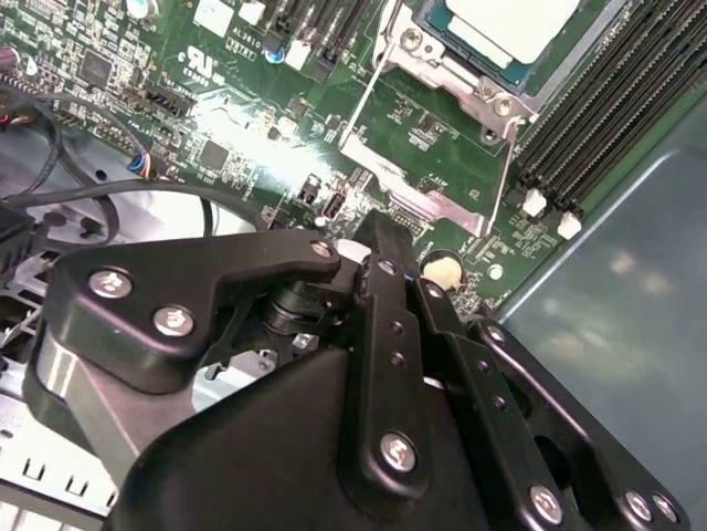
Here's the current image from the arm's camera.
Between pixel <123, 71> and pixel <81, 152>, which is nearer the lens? pixel <123, 71>
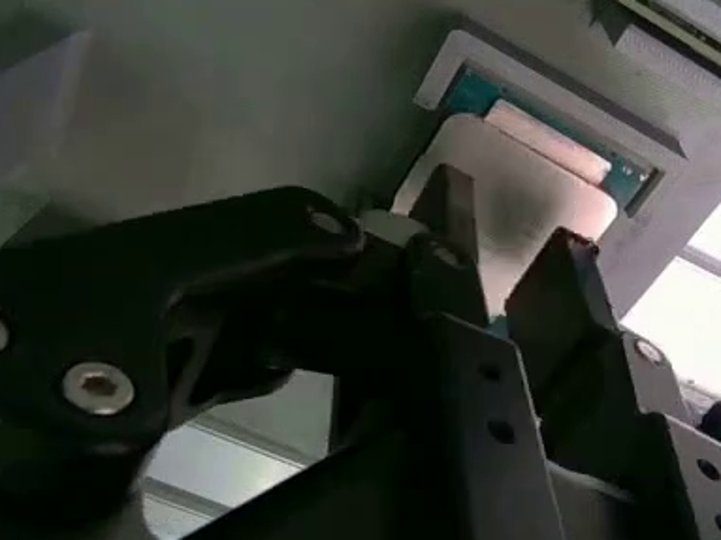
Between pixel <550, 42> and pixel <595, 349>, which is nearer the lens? pixel <595, 349>
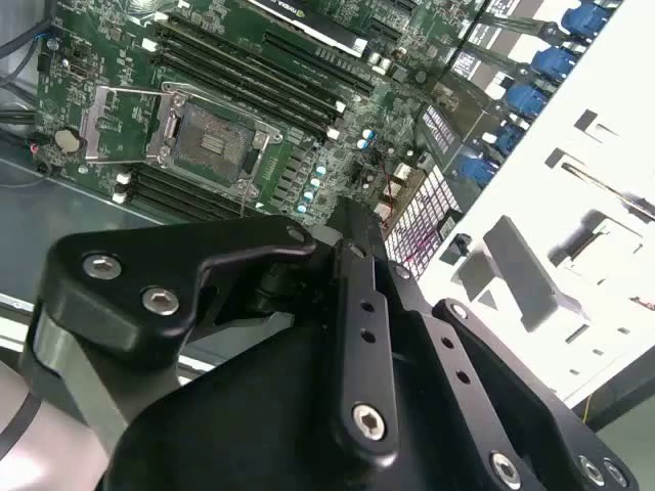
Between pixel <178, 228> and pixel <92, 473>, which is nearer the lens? pixel <178, 228>
